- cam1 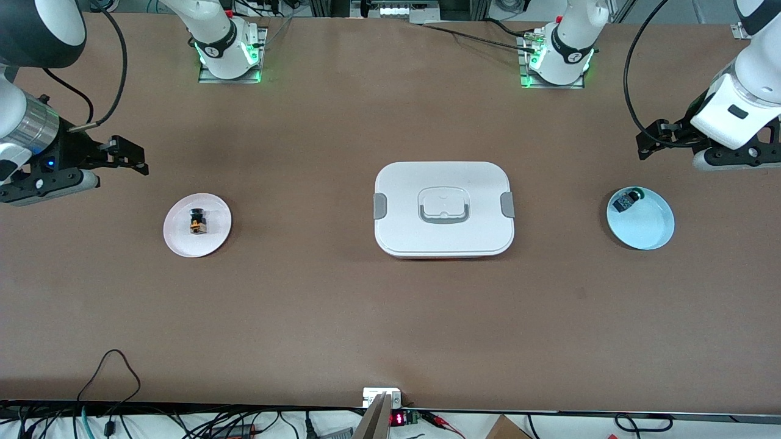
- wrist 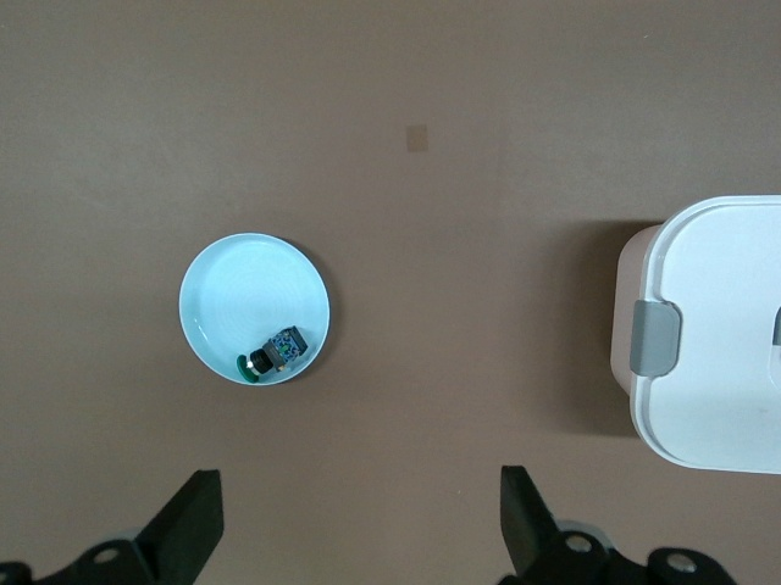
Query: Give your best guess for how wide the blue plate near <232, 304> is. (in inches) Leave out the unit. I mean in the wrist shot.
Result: 7.2
